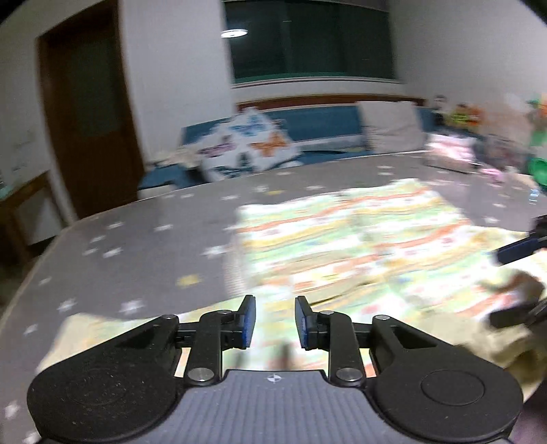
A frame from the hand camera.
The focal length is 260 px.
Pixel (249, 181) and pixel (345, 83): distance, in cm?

~240.6 centimeters

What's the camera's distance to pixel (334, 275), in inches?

~10.4 inches

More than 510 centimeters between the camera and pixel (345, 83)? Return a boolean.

False

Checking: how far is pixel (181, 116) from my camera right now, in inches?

~66.0 inches

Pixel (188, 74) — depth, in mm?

~1523 millimeters

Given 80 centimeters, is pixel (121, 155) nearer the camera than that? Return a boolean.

False

